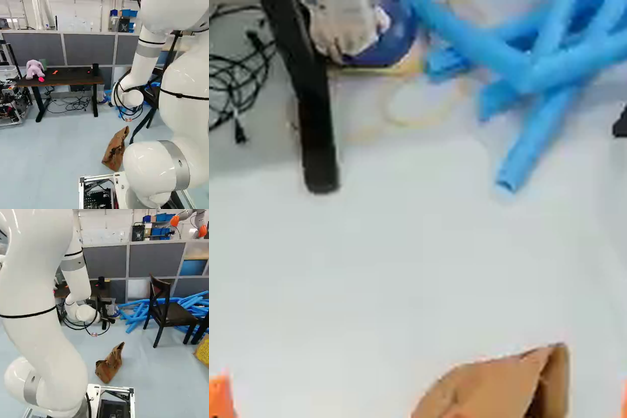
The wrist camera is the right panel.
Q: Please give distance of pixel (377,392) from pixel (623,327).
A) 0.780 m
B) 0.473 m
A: B)
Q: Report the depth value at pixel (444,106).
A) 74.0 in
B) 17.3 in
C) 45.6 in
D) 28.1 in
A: C)
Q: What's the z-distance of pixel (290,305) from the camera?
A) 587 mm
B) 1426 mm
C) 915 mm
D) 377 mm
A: C)
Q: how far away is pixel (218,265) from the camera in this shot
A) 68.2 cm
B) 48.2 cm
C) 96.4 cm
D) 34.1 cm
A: C)
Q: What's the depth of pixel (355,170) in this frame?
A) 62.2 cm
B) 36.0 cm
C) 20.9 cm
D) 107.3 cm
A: D)
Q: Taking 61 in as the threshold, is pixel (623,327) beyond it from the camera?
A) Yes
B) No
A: B)
